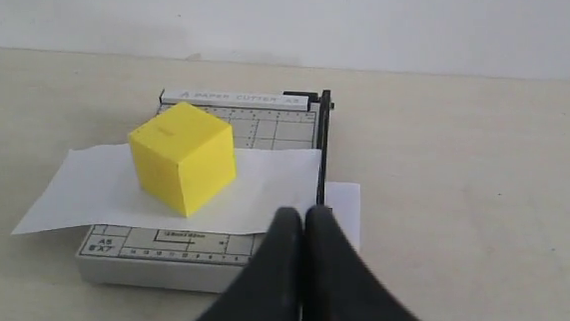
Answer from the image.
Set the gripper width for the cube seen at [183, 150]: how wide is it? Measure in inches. about 3.7 inches
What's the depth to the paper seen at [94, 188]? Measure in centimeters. about 44.8 centimeters
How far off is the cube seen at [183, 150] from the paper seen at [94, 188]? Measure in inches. about 4.5 inches
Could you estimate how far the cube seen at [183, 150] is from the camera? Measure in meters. about 0.393 meters
